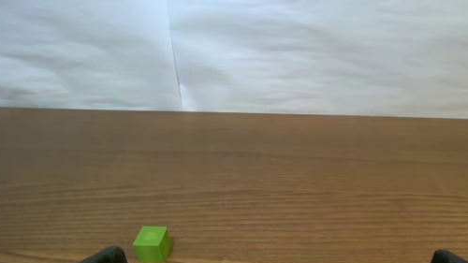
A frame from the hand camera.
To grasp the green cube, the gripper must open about 3.6 cm.
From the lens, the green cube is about 29.5 cm away.
